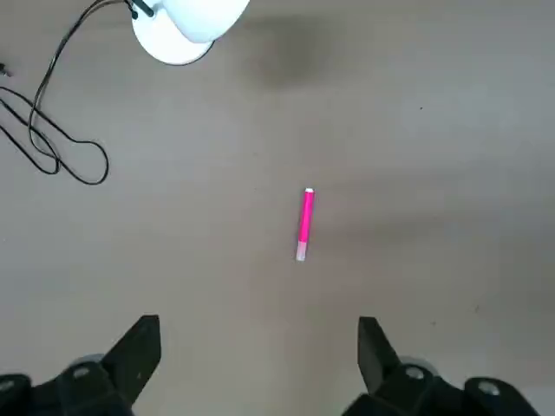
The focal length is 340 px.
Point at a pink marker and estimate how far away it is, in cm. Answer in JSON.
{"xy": [309, 192], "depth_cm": 59.2}
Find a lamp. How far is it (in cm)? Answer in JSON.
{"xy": [162, 30], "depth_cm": 54.1}
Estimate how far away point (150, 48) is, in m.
0.552
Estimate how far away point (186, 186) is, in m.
0.599
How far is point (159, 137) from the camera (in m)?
0.586
